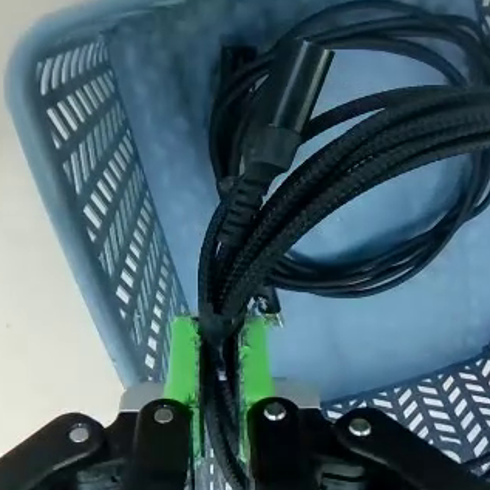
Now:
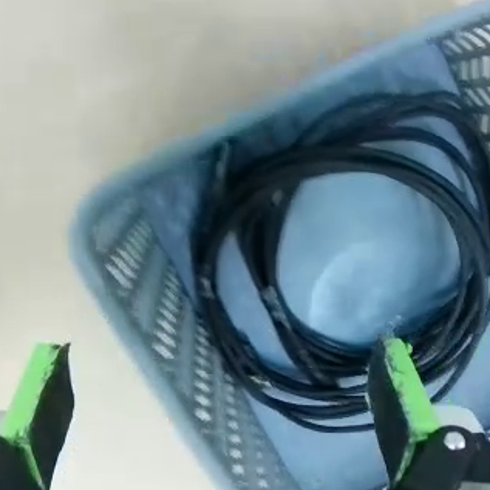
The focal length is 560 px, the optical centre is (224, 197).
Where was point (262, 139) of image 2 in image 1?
[257, 8]
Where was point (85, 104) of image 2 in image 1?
out of view
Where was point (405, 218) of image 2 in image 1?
hidden
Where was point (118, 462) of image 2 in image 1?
[39, 330]
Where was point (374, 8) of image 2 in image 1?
out of view
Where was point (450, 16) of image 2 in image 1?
out of view
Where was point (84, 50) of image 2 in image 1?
out of view
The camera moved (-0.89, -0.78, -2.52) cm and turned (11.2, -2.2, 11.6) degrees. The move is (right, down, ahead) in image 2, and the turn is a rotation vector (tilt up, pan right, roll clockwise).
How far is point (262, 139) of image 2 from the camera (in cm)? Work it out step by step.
In image 1: (257, 8)
Lens distortion: too large to triangulate
Depth by eye ≈ 31.2 cm
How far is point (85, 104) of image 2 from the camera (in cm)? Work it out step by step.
In image 1: out of view, so can't triangulate
Depth by eye ≈ 30.4 cm
